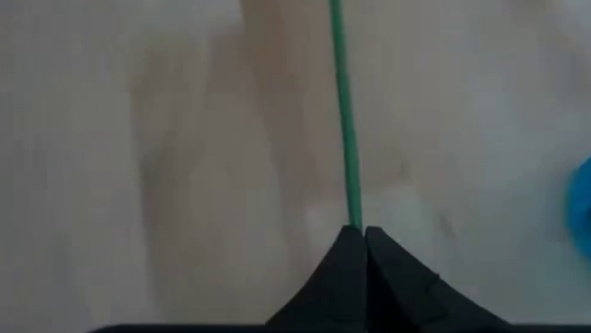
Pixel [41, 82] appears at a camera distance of 15 cm.
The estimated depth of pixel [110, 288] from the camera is 13 cm.
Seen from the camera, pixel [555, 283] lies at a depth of 13 cm.
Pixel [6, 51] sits 16 cm from the camera.
